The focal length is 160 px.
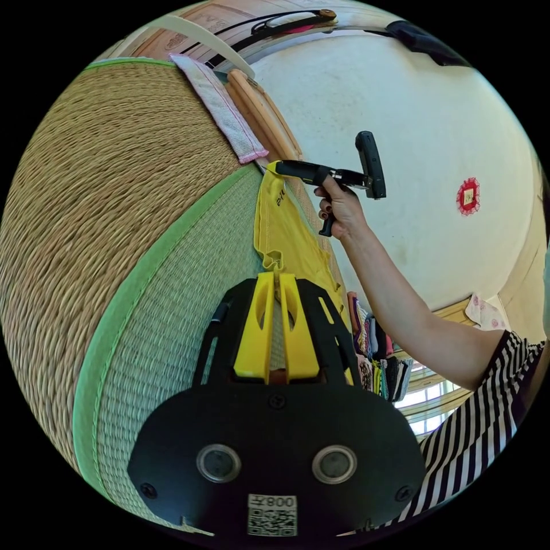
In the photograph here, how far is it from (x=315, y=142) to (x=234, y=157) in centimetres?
87.7

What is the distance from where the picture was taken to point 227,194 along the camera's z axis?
31.6 centimetres

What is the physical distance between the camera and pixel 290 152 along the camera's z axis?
0.590 metres

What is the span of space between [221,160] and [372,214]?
1195 millimetres

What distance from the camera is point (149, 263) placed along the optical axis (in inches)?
5.94

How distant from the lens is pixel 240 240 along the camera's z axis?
0.324 metres

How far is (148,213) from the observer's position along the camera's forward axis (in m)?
0.158

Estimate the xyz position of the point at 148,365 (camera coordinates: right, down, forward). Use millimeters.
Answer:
(-131, 89, 119)

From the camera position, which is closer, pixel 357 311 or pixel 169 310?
pixel 169 310

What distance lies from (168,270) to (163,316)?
57mm

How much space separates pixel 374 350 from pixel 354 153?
6.975 feet

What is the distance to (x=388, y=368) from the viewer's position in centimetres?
154.0

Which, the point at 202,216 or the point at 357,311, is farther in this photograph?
the point at 357,311

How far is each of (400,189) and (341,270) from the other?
3.126 ft

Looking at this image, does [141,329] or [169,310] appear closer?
[141,329]

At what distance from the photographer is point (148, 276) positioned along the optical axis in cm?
14.7

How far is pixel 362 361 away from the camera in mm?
1241

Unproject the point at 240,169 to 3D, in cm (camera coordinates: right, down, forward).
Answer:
(-10.5, -31.8, 39.4)

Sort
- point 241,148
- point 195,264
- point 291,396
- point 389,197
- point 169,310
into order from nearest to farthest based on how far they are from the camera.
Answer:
point 291,396
point 169,310
point 195,264
point 241,148
point 389,197

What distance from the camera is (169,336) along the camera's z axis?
0.152 meters

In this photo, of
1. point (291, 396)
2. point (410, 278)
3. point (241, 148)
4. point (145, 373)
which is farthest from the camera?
point (410, 278)

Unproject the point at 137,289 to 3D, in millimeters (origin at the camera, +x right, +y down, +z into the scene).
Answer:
(-148, 11, 132)

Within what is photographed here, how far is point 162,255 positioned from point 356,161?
131.5 centimetres
